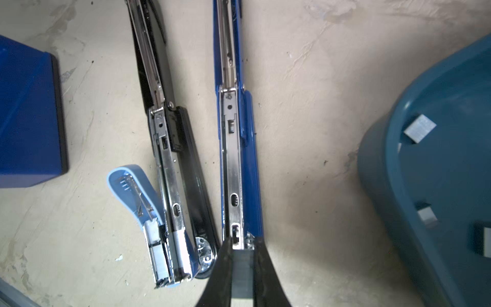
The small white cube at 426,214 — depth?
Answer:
Approximately 12.7 cm
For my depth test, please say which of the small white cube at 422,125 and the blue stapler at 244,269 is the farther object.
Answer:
The small white cube
